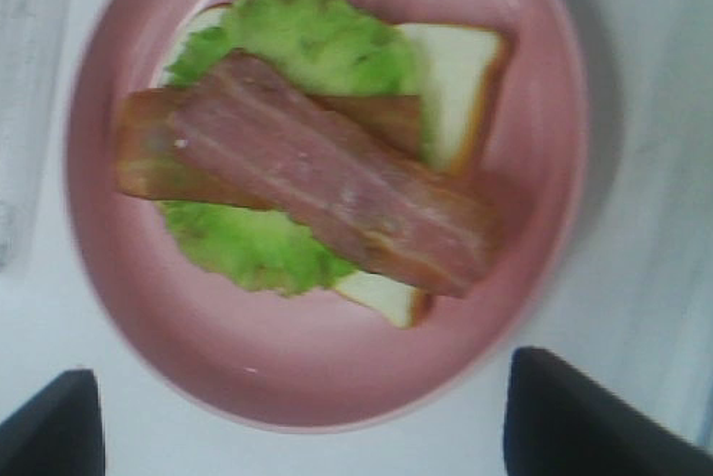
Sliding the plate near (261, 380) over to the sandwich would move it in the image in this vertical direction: up.
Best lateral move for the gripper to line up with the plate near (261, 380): left.
